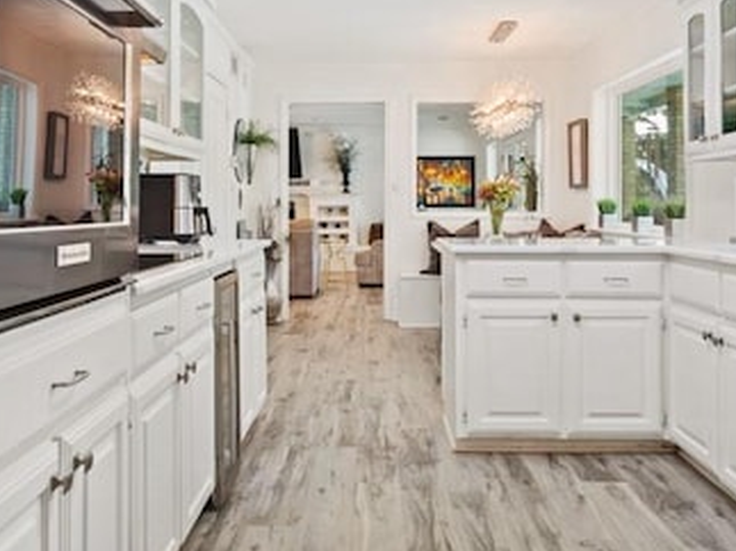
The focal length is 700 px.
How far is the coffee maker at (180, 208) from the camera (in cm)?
286.7
